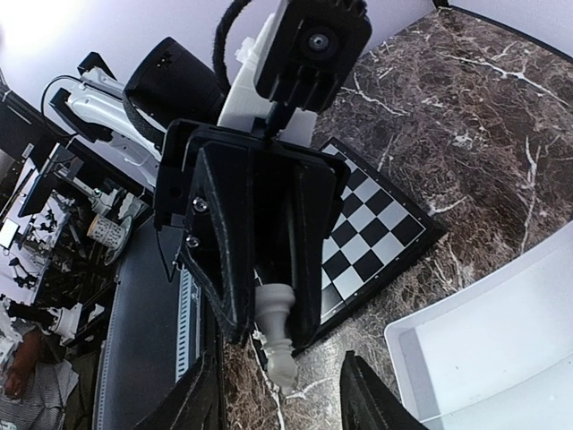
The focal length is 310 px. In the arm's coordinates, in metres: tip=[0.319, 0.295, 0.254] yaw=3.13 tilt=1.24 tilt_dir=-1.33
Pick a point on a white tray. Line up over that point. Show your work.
White tray: pixel (482, 360)
Spot straight below the gripper: (279, 371)
Offset right in the image ≈ 0.060 m
Offset up in the image ≈ 0.021 m
Image right, in the arm's axes = (cos(yaw), sin(yaw)) = (cos(3.13), sin(3.13)) = (-1.000, 0.012)
Image up, in the arm's axes = (-sin(yaw), cos(yaw)) = (-0.012, -1.000)
Move = offset right × image right + offset up × image up = 0.060 × (-1.000, 0.012) + 0.021 × (-0.012, -1.000) = (-0.060, -0.020) m
Target = tip + move = (0.319, 0.295) + (-0.060, -0.020) = (0.259, 0.275) m
Distance to move = √((-0.060)² + (-0.020)²) = 0.063 m
Lined up before moving (within 0.02 m)? 0.063 ≥ 0.02, so no
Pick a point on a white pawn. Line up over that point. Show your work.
White pawn: pixel (273, 297)
Spot straight below the gripper: (279, 371)
Offset right in the image ≈ 0.005 m
Offset up in the image ≈ 0.023 m
Image right, in the arm's axes = (cos(yaw), sin(yaw)) = (cos(3.13), sin(3.13)) = (-1.000, 0.012)
Image up, in the arm's axes = (-sin(yaw), cos(yaw)) = (-0.012, -1.000)
Move = offset right × image right + offset up × image up = 0.005 × (-1.000, 0.012) + 0.023 × (-0.012, -1.000) = (-0.005, -0.023) m
Target = tip + move = (0.319, 0.295) + (-0.005, -0.023) = (0.314, 0.272) m
Distance to move = √((-0.005)² + (-0.023)²) = 0.024 m
Lined up before moving (within 0.02 m)? 0.024 ≥ 0.02, so no
